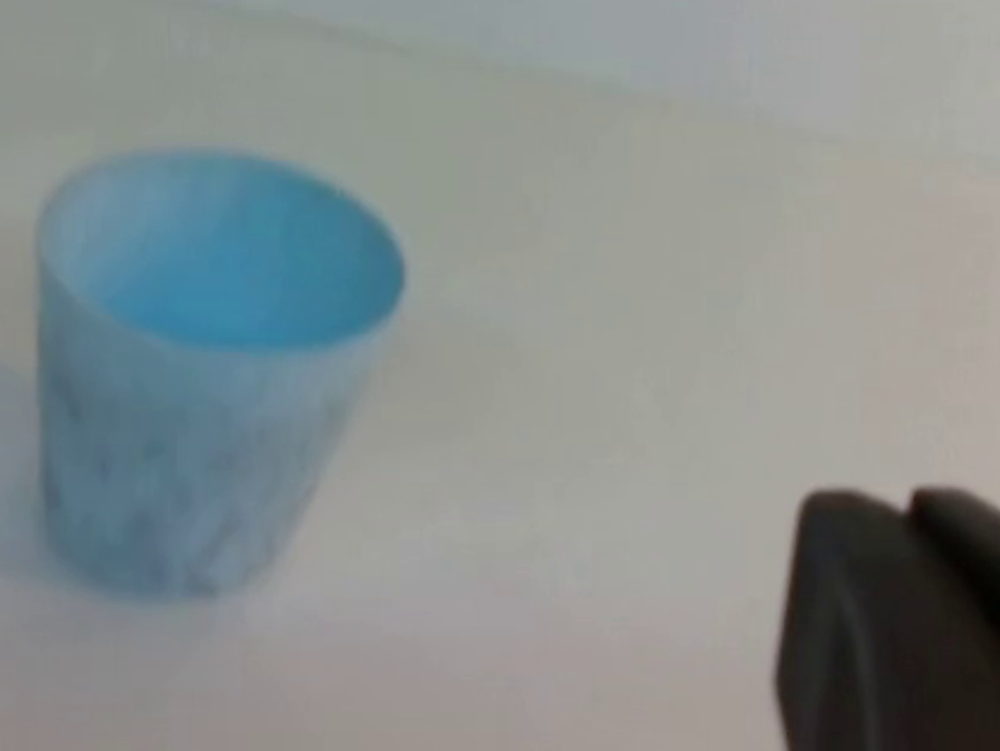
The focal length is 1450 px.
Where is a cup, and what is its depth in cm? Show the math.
Position in the image: (219, 289)
Edge pixels: (221, 152), (221, 591)
Apparent size = 591 - 152 = 439 px
Physical size: about 10.1 cm
Distance from the camera = focal length * physical size / apparent size = 1450 * 10.1 / 439 = 33.4 cm
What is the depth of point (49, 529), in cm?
34.0
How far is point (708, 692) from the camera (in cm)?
34.5
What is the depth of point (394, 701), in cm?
32.2
